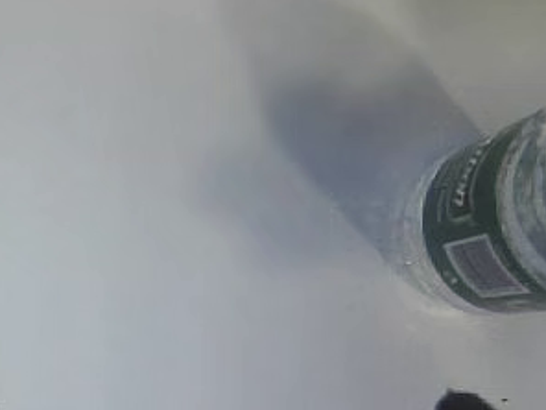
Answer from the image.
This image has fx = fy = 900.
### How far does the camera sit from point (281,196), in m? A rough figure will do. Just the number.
0.33

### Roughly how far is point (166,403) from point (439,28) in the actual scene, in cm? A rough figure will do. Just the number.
17

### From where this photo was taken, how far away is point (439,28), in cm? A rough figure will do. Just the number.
35

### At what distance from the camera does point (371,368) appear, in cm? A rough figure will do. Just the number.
33

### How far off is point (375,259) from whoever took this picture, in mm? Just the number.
333

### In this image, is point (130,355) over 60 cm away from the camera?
no

